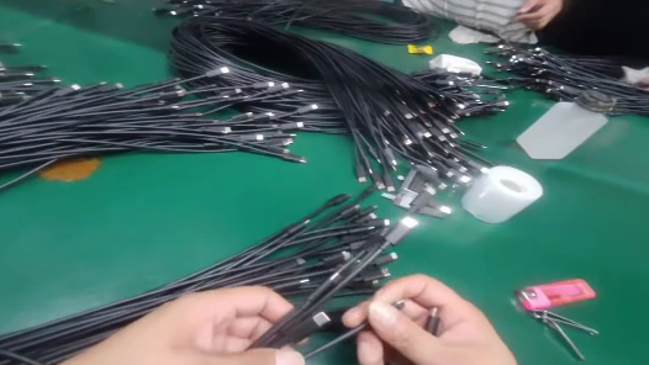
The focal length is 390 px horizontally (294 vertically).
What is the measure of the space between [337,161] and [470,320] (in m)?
0.26

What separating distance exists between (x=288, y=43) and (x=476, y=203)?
38.8 cm

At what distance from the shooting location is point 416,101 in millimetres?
517

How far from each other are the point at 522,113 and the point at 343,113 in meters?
0.39

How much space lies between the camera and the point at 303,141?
0.47m

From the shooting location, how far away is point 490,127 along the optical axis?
63.1 cm

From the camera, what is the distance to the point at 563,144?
53.7 centimetres

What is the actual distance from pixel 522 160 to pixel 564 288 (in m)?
0.27

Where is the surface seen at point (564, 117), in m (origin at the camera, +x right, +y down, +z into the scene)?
(0.318, -0.116, 0.516)

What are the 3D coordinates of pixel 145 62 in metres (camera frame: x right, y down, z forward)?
(-0.254, -0.226, 0.539)

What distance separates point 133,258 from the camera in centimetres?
32.0

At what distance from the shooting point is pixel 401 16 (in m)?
0.85

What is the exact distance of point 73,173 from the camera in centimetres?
36.8

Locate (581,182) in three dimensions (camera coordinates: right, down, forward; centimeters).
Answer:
(38.5, -0.2, 59.3)

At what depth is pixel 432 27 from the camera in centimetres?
87.0

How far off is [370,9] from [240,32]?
18.35 inches

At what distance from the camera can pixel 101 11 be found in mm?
613
